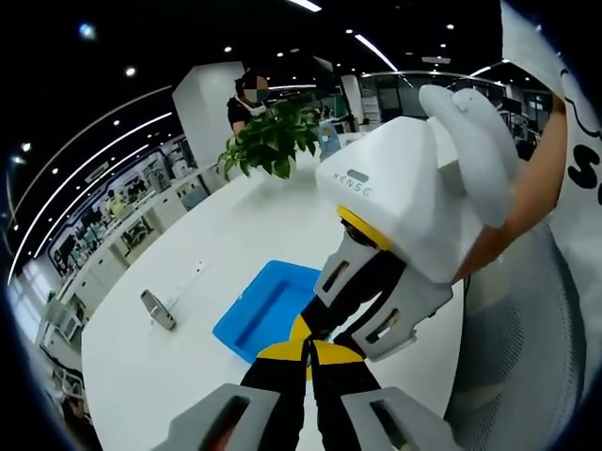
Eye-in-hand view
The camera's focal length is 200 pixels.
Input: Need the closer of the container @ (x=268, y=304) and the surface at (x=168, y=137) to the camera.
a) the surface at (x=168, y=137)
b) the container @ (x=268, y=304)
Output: b) the container @ (x=268, y=304)
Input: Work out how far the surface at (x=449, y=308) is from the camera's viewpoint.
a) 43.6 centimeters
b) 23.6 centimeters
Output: b) 23.6 centimeters
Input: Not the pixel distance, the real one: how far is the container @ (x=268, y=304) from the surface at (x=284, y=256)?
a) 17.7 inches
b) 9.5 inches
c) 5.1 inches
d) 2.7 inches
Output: c) 5.1 inches
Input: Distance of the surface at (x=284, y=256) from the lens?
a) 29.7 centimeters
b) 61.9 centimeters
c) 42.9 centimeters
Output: c) 42.9 centimeters
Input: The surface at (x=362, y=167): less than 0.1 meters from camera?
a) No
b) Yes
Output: b) Yes
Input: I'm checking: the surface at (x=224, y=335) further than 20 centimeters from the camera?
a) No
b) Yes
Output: b) Yes
